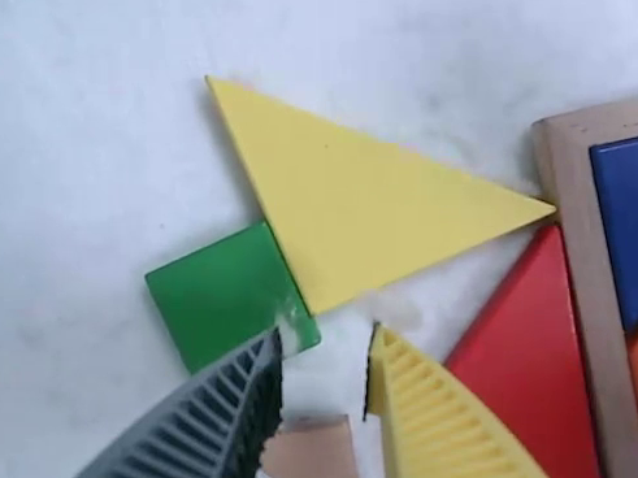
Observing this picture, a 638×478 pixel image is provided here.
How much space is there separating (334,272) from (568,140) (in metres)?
0.071

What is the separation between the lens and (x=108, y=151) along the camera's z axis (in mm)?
163

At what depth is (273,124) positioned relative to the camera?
0.156 m

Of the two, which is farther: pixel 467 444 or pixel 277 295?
pixel 277 295

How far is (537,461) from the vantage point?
0.504 ft

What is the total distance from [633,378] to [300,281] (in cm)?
9.2

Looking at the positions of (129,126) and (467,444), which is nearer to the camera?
(467,444)

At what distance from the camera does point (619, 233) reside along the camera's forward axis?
6.14 inches

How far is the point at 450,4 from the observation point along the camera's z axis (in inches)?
6.33

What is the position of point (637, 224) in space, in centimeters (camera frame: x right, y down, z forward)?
(8.4, -0.4, 15.6)

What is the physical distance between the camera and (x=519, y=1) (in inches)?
6.32

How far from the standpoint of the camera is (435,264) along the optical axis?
0.530ft

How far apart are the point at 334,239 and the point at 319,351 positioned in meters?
0.032

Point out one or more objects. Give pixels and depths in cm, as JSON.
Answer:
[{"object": "yellow triangle", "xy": [355, 208], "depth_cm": 15.6}, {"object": "green square", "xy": [218, 292], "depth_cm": 15.6}, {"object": "small tan triangle", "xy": [316, 468], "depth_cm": 16.2}]

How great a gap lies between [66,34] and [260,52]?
0.054 metres

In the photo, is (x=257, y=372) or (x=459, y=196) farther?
(x=459, y=196)

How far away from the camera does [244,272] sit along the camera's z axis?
0.156m

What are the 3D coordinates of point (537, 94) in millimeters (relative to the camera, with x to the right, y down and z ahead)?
(59, -39, 160)
